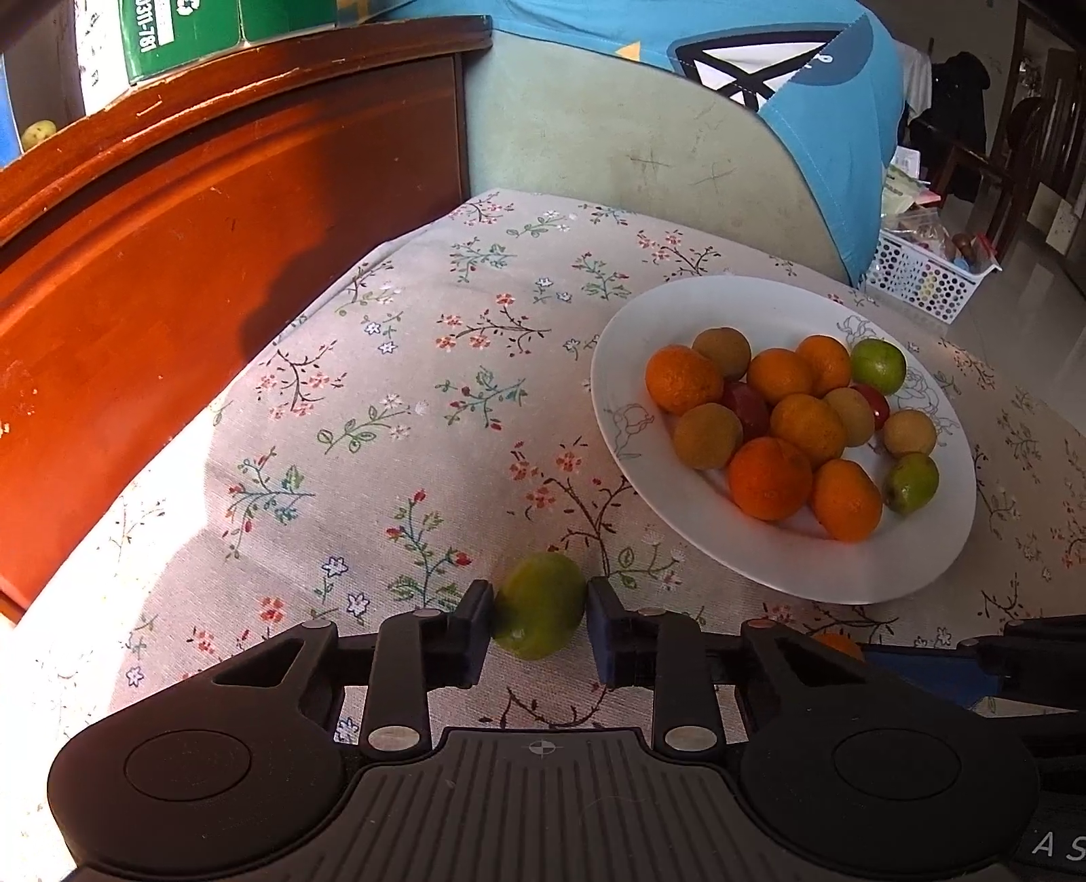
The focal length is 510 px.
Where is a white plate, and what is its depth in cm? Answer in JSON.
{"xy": [625, 414], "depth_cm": 20.8}
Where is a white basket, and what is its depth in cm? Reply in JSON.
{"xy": [930, 271], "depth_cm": 84.5}
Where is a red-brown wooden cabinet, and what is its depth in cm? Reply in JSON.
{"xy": [170, 271], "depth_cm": 18.4}
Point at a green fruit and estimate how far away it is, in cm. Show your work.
Position in the image: (539, 603)
Edge pixels: (509, 652), (570, 559)
Size in the image = √((570 − 509)² + (652 − 559)²) = 111 px
Physical size ≈ 3.4 cm
Depth = focal length × physical size / size in the image = 510 × 3.4 / 111 = 15.6 cm
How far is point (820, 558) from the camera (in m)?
0.166
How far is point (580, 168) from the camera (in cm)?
33.7
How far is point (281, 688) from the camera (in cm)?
6.8
